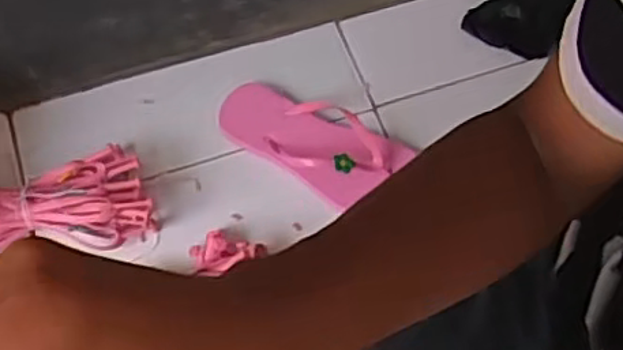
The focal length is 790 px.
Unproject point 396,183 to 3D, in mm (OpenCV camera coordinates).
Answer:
(39, 4, 375)

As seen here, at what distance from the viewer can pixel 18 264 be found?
0.213 metres

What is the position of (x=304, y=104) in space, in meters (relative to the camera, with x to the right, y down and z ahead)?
(-0.008, -0.076, 0.851)

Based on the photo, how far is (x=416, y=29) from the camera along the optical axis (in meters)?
0.921

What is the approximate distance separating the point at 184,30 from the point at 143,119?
10.9cm

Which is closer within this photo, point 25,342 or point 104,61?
point 25,342

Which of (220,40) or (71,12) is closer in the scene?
(71,12)

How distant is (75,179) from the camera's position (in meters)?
0.790

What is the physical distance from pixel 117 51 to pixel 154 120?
0.087 m

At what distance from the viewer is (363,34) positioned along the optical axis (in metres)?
0.921

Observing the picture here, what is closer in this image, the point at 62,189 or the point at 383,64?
the point at 62,189

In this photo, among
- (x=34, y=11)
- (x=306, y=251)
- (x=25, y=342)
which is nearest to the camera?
(x=25, y=342)

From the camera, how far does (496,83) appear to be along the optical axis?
882 millimetres

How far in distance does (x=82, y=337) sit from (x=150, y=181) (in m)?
0.648

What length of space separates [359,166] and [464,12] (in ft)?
0.820

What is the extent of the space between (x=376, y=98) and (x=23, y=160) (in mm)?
393

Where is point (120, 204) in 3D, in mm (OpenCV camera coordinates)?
(-188, 30, 772)

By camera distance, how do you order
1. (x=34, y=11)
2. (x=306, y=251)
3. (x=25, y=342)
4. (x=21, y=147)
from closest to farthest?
1. (x=25, y=342)
2. (x=306, y=251)
3. (x=34, y=11)
4. (x=21, y=147)

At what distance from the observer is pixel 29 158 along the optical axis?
2.772ft

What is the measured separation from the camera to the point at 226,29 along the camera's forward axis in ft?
2.884

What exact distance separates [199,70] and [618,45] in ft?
2.014

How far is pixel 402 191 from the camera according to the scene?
363 millimetres

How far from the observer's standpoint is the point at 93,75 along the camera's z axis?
2.876 feet
